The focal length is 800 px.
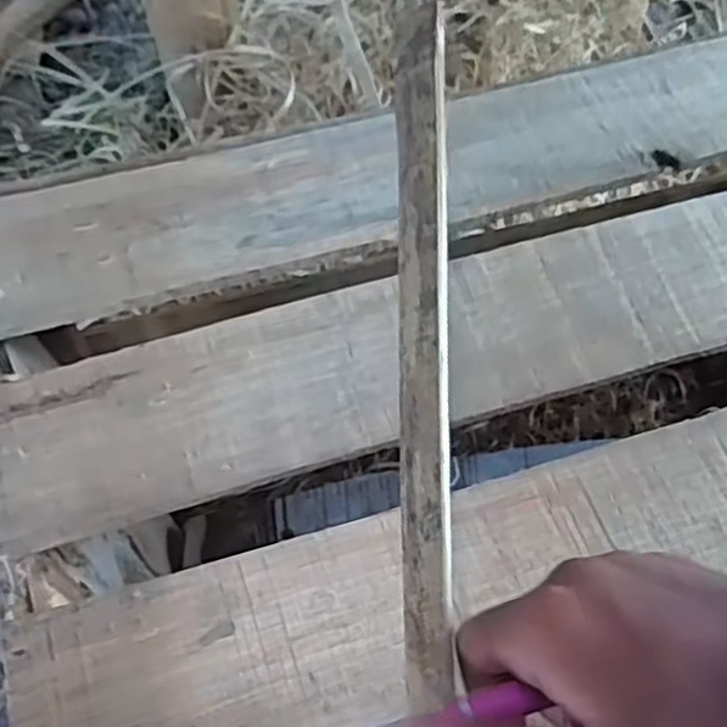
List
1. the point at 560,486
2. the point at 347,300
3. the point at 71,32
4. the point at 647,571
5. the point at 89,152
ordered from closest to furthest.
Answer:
the point at 647,571
the point at 560,486
the point at 347,300
the point at 89,152
the point at 71,32

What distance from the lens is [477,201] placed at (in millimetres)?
454

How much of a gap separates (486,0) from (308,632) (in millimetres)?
683

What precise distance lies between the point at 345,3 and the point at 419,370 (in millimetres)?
595

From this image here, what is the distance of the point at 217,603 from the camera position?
1.083 feet

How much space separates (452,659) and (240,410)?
0.17 m

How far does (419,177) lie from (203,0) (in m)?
0.58

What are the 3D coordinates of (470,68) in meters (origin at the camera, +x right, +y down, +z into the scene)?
(0.099, -0.240, 0.756)

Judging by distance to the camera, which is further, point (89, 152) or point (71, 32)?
point (71, 32)

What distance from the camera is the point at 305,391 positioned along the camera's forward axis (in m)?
0.39

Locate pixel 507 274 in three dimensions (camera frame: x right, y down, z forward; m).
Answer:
(0.076, -0.040, 0.421)

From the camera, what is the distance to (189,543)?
646mm

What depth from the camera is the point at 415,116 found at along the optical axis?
0.34 meters

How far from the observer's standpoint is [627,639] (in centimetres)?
20.9

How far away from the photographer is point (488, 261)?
42.7 centimetres

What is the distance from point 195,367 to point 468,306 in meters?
0.14

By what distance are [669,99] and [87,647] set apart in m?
0.43

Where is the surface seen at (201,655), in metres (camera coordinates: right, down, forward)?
(-0.066, 0.121, 0.317)

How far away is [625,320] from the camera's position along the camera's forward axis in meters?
0.40

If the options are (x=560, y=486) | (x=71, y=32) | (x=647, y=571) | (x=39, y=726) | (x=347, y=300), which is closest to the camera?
(x=647, y=571)

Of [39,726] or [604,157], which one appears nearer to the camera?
[39,726]

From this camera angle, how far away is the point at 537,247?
16.80 inches

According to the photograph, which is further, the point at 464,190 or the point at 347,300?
the point at 464,190
